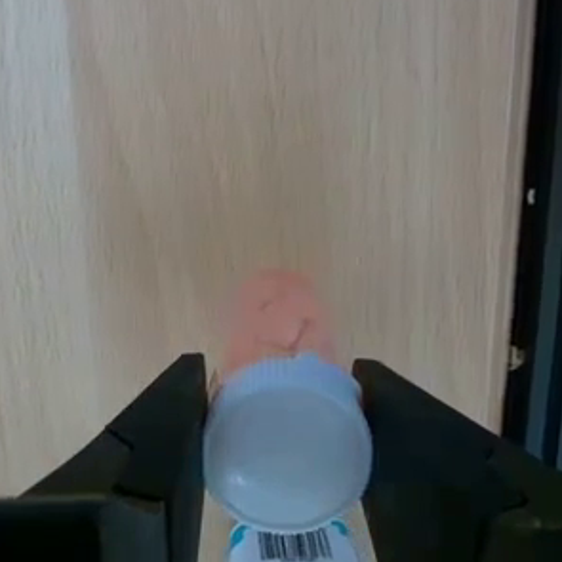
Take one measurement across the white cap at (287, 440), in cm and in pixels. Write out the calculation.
Actual size: about 2.6 cm
Endpoints: (287, 359), (287, 530)
Apparent size = 530 - 359 = 171 px
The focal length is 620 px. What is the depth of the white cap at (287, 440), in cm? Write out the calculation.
Distance = focal length * actual size / apparent size = 620 * 2.6 / 171 = 9.4 cm
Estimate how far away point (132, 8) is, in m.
0.153
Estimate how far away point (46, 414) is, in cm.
17.6
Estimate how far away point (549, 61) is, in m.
0.203
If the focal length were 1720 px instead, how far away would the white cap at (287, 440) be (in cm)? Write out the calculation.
Distance = focal length * actual size / apparent size = 1720 * 2.6 / 171 = 26.2 cm
